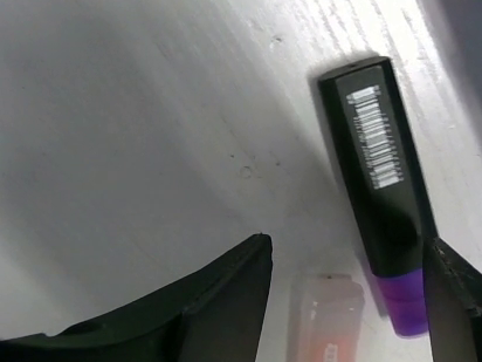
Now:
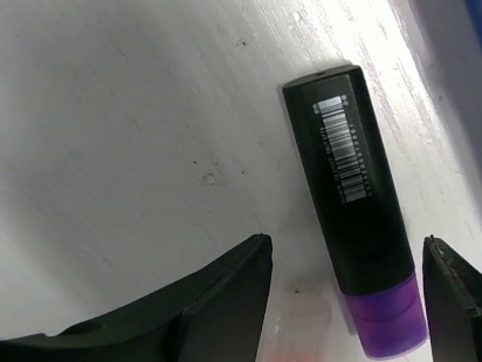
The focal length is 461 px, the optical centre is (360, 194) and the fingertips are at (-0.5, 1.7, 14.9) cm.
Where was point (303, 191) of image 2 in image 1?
[337, 179]
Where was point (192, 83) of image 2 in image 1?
[230, 79]
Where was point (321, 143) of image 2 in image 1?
[355, 132]
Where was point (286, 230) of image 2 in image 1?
[320, 217]
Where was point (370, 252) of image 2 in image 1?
[399, 235]
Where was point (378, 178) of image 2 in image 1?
[408, 164]
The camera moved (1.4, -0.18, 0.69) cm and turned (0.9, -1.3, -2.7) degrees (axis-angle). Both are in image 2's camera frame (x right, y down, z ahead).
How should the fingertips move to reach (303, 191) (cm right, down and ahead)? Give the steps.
Match in image 1: (337, 179)
Lens distortion: small
Without the rotation = (337, 179) rotated by (-0.9, 1.3, 2.7) degrees = (348, 185)
Parallax in x = 348 − 303 = 45 px
Pixels from centre = 348 − 360 = -12 px
Depth = (focal length × move right − pixels from centre × move ahead) / parallax = (461 × 1.4 − (-12) × 0.69) / 45 = (645.4 − (-8.28)) / 45 = 653.68 / 45 = 14.5 cm
Right of the camera = (x − centre x) × depth / focal length = (303 − 360) × 14.5 / 461 = -1.8 cm
Down from the camera = (y − centre y) × depth / focal length = (191 − 194) × 14.5 / 461 = -0.1 cm
From the fingertips = (right, down, depth) − fingertips = (-1.8, -0.1, 14.5) − (-0.5, 1.7, 14.9) = (-1.3, -1.8, -0.4) cm
If I closed now, would that point be between the fingertips? maybe
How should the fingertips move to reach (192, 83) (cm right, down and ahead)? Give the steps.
Match in image 1: (230, 79)
Lens distortion: small
Without the rotation = (230, 79) rotated by (-0.9, 1.3, 2.7) degrees = (247, 82)
Parallax in x = 247 − 192 = 55 px
Pixels from centre = 247 − 360 = -113 px
Depth = (focal length × move right − pixels from centre × move ahead) / parallax = (461 × 1.4 − (-113) × 0.69) / 55 = (645.4 − (-77.97)) / 55 = 723.37 / 55 = 13.2 cm
Right of the camera = (x − centre x) × depth / focal length = (192 − 360) × 13.2 / 461 = -4.8 cm
Down from the camera = (y − centre y) × depth / focal length = (83 − 194) × 13.2 / 461 = -3.2 cm
From the fingertips = (right, down, depth) − fingertips = (-4.8, -3.2, 13.2) − (-0.5, 1.7, 14.9) = (-4.3, -4.9, -1.7) cm
If I closed now, would that point be between the fingertips? no
